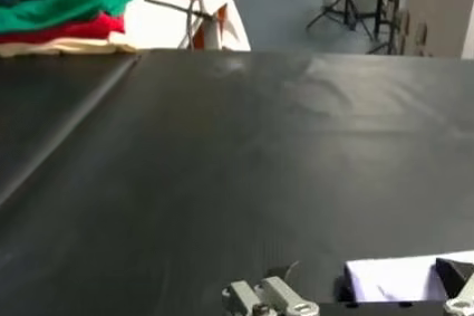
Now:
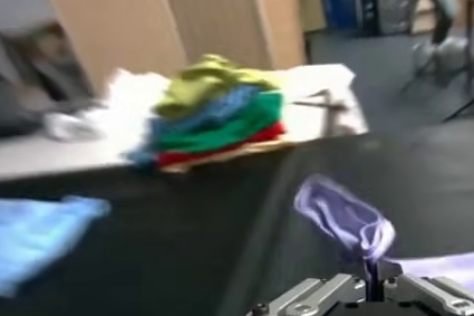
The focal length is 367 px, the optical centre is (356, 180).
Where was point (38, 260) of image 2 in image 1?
out of view
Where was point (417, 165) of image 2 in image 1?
[283, 94]
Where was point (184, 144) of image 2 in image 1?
out of view
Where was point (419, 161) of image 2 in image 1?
[287, 90]
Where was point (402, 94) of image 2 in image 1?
[307, 29]
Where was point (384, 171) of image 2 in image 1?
[240, 96]
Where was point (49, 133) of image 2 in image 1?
out of view
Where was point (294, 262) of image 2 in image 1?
[75, 206]
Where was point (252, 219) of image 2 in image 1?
[29, 140]
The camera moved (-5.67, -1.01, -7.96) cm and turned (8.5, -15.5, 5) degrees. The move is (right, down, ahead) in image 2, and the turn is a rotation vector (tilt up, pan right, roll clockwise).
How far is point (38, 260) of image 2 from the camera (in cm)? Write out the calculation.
Same point in image 1: out of view, so can't triangulate
Depth ≈ 42.8 cm
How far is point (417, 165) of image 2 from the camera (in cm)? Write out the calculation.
Same point in image 1: (283, 94)
Lens distortion: small
With the camera's turn undone = (283, 94) rotated by (-8.5, 15.5, -5) degrees = (379, 153)
Shift in x = 379 - 417 = -38 px
Pixels from centre = 379 - 356 = 23 px
Depth = (focal length * move right - pixels from centre * move ahead) / shift = (367 * (-5.67) - 23 * (-7.96)) / (-38) = (-2080.89 - (-183.08)) / (-38) = -1897.81 / (-38) = 49.9 cm
